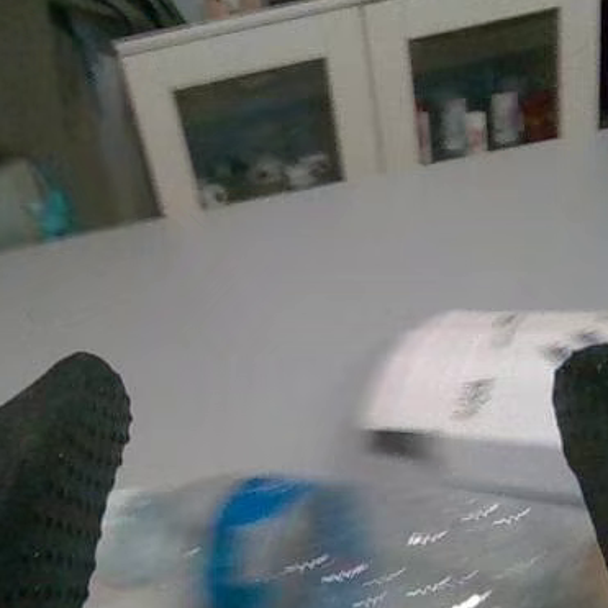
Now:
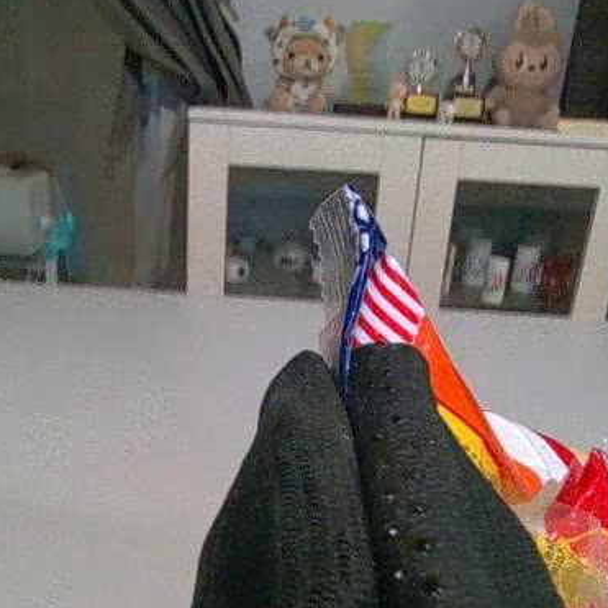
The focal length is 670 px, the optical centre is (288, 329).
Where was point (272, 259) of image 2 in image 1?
[248, 177]
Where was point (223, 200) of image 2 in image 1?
[177, 128]
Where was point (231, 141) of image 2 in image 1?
[167, 65]
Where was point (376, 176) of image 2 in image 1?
[322, 60]
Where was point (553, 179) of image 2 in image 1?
[507, 12]
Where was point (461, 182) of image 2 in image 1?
[412, 42]
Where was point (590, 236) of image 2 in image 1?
[562, 62]
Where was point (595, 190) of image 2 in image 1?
[556, 10]
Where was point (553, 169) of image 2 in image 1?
[505, 1]
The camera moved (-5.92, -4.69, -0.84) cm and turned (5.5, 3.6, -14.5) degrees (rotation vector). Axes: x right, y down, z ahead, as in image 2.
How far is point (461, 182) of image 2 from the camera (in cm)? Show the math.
In image 1: (412, 42)
Lens distortion: small
Without the rotation = (412, 42) rotated by (-5.5, -3.6, 14.5) degrees = (423, 150)
Parallax in x = 423 - 461 = -38 px
Pixels from centre = 423 - 288 = 135 px
Depth = (focal length * move right - pixels from centre * move ahead) / parallax = (670 * (-5.92) - 135 * (-0.84)) / (-38) = (-3966.4 - (-113.4)) / (-38) = -3853 / (-38) = 101.4 cm
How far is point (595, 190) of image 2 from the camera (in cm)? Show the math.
In image 1: (556, 10)
Lens distortion: small
Without the rotation = (556, 10) rotated by (-5.5, -3.6, 14.5) degrees = (559, 158)
Parallax in x = 559 - 595 = -36 px
Pixels from centre = 559 - 288 = 271 px
Depth = (focal length * move right - pixels from centre * move ahead) / parallax = (670 * (-5.92) - 271 * (-0.84)) / (-36) = (-3966.4 - (-227.64)) / (-36) = -3738.76 / (-36) = 103.9 cm
